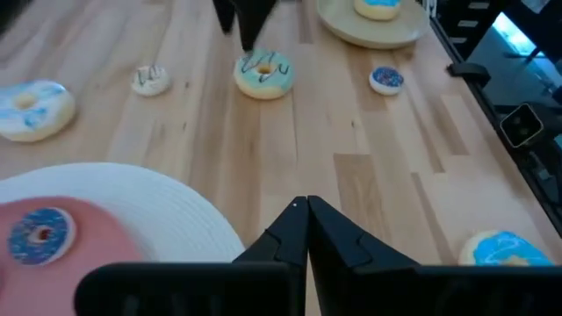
Q: If a function returns true when its first argument is farther from the camera, does `check(the tiny green donut at x=264, y=67, the tiny blue donut at x=44, y=233)` return true?
1: no
2: yes
A: 2
Q: Moving at the same steady speed straight from the camera, which could the gripper reach first, the tiny green donut at x=264, y=67 or the blue-iced donut at x=496, y=248?
1: the blue-iced donut
2: the tiny green donut
A: 1
Q: Is it wrong to say the blue-iced donut at x=496, y=248 isn't to the right of the cream donut at x=38, y=108?
1: yes
2: no
A: 1
Q: Would the tiny blue donut at x=44, y=233 survive a crop that discards the right half of the image?
1: yes
2: no
A: 1
Q: From the viewpoint of someone looking out from the camera, is the tiny blue donut at x=44, y=233 on their right or left?
1: left
2: right
A: 1
Q: Asked to hand over the right-hand one of the two as seen in the picture, which would you give, the cream donut at x=38, y=108 or the tiny green donut at x=264, y=67?
1: the cream donut
2: the tiny green donut
A: 2
